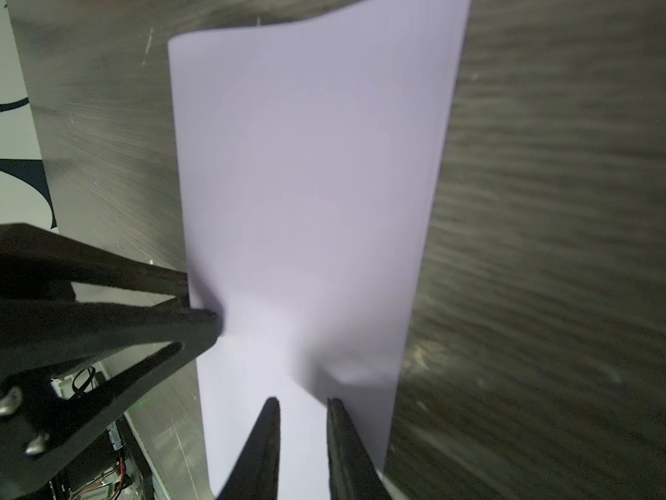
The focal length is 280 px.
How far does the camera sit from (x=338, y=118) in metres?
0.071

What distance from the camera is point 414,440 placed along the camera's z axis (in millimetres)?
79

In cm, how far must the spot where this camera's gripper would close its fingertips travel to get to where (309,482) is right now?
4.0

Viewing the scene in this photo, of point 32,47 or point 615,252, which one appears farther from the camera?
point 32,47

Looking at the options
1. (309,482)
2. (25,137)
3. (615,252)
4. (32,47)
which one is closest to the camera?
(615,252)

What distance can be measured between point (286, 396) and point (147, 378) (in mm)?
55

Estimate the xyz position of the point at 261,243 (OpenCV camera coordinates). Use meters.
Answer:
(-0.026, -0.002, 0.097)

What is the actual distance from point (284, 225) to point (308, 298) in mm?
23

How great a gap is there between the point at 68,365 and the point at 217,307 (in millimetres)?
69

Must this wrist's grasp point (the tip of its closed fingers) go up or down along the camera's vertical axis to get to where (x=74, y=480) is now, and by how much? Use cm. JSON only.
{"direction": "down", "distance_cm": 20.4}

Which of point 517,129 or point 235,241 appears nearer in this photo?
point 517,129

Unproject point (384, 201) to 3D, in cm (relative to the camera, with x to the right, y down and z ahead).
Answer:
(1.2, -1.1, 6.9)

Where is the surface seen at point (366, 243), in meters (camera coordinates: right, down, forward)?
(0.008, -0.001, 0.074)

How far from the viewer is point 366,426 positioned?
0.088m

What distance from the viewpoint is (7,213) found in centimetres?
41.8

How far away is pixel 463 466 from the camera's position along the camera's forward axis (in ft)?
0.235

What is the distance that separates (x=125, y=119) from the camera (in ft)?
0.510

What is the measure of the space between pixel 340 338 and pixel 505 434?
4.3 cm

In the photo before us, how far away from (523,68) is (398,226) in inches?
1.32

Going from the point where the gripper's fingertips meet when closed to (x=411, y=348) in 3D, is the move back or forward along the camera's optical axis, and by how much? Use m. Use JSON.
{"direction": "back", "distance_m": 0.019}

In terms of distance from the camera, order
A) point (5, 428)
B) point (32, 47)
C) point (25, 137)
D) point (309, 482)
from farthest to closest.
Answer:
point (25, 137)
point (32, 47)
point (309, 482)
point (5, 428)

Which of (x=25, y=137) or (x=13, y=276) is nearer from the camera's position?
(x=13, y=276)

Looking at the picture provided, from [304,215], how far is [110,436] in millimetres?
442

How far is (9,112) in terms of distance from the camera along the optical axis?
1.280 feet

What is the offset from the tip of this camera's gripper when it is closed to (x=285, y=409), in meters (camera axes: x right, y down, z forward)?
(-0.009, 0.008, 0.017)

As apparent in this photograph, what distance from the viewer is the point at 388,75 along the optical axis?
0.062 meters

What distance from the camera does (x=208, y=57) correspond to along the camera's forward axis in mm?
93
